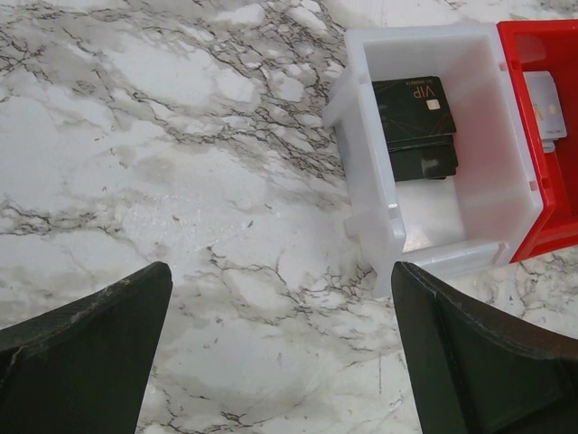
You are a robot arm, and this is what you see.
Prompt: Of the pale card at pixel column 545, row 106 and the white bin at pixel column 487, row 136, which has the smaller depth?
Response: The white bin

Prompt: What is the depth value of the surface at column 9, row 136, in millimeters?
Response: About 277 millimeters

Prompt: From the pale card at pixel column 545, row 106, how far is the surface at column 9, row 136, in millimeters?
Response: About 440 millimeters

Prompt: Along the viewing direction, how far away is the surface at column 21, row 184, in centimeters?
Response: About 27.4 centimeters

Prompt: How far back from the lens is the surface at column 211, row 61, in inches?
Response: About 12.4 inches

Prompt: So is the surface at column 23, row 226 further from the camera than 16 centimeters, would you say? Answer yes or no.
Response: Yes

